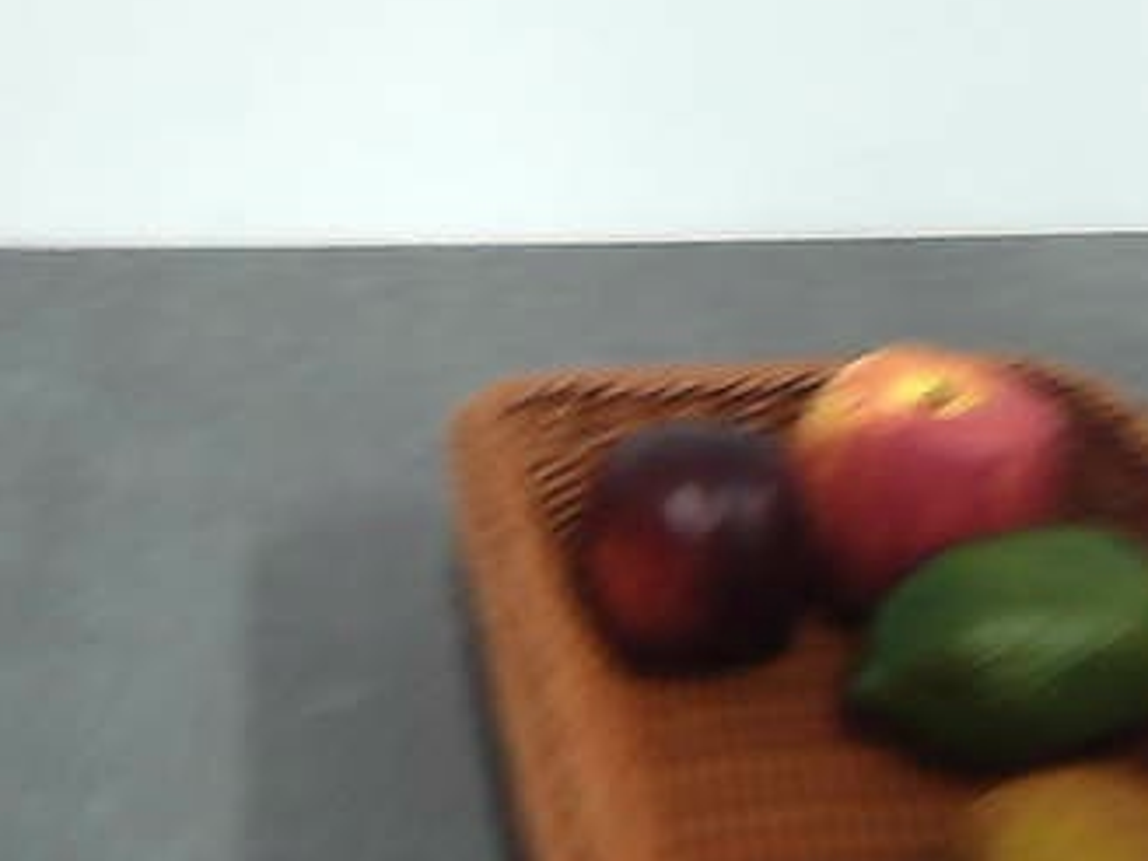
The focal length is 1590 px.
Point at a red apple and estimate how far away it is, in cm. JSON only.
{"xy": [925, 449], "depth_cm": 39.6}
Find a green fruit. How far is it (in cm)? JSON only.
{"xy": [1027, 645], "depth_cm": 35.7}
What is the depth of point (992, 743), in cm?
36.6
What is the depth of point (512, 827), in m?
0.37
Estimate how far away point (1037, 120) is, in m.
0.74
